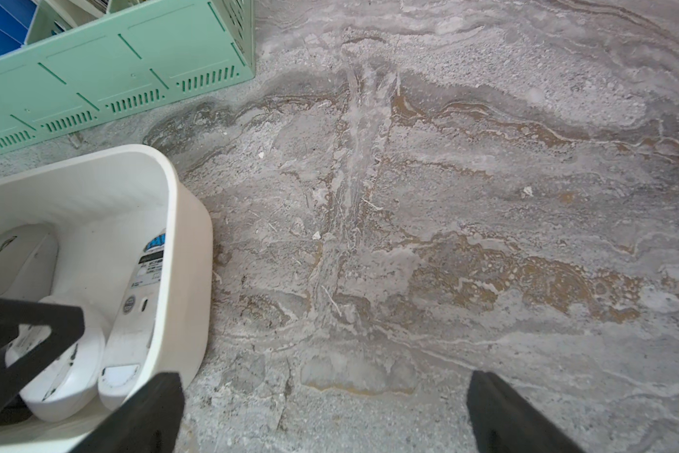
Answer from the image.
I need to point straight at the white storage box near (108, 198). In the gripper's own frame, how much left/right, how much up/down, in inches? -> left 7.3 in; down 1.2 in
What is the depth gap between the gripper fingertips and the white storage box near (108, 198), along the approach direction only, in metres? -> roughly 0.180 m
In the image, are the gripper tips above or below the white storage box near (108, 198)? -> below
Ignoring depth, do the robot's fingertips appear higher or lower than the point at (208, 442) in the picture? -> higher
